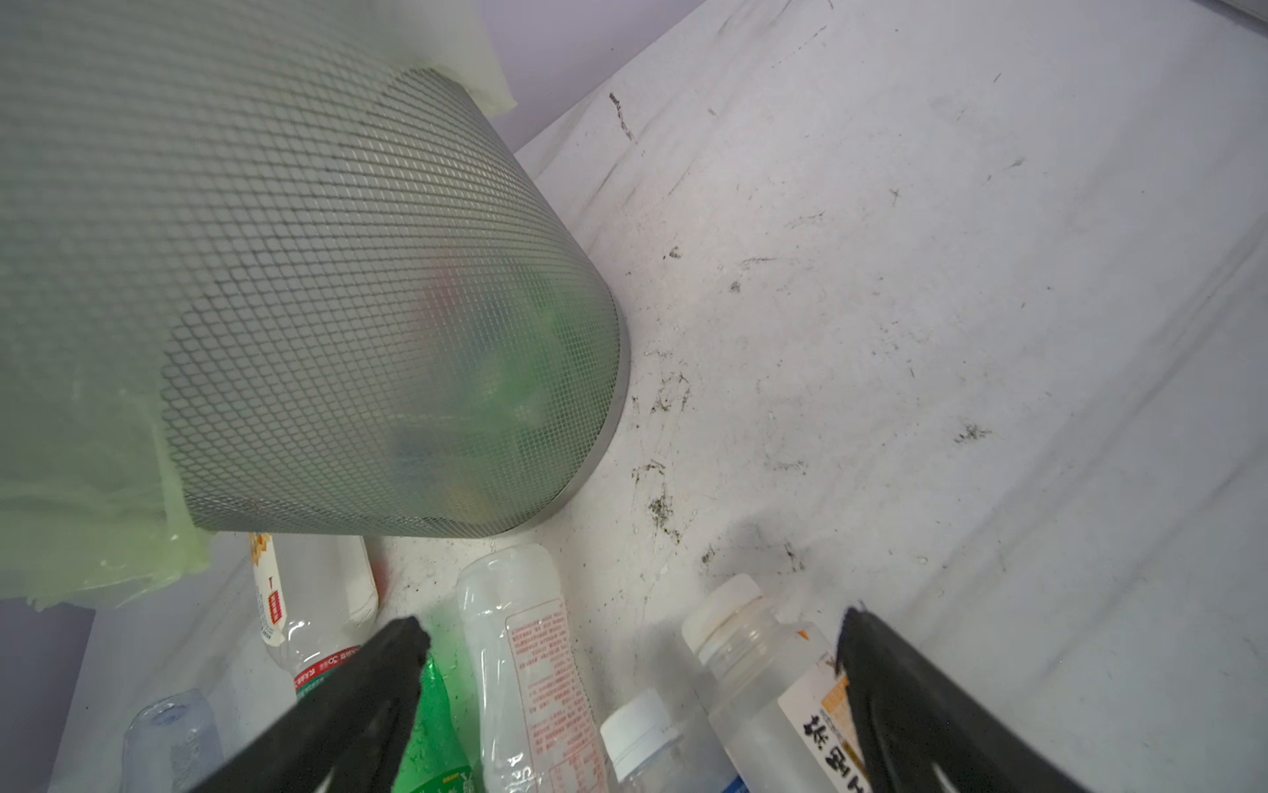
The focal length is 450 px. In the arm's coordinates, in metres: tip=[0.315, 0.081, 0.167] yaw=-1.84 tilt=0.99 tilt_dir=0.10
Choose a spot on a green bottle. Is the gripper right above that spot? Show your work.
Green bottle: at (433, 764)
Spot straight below the gripper: (756, 626)
Gap right in the picture ~ -0.175 m
Gap up in the picture ~ -0.065 m
Picture right, in the arm's axes = (cos(yaw), sin(yaw)) = (cos(-1.84), sin(-1.84)) = (-0.266, -0.964)
Picture up, in the arm's axes = (-sin(yaw), cos(yaw)) = (0.964, -0.266)
Move = gap right * picture right + gap up * picture up = -0.175 * (-0.266, -0.964) + (-0.065) * (0.964, -0.266) = (-0.016, 0.186) m
New position = tip + move = (0.315, 0.081) + (-0.016, 0.186) = (0.299, 0.267) m
Distance to move = sqrt((-0.016)**2 + 0.186**2) = 0.187 m
Lined up (within 0.02 m)? 0.187 >= 0.02, so no
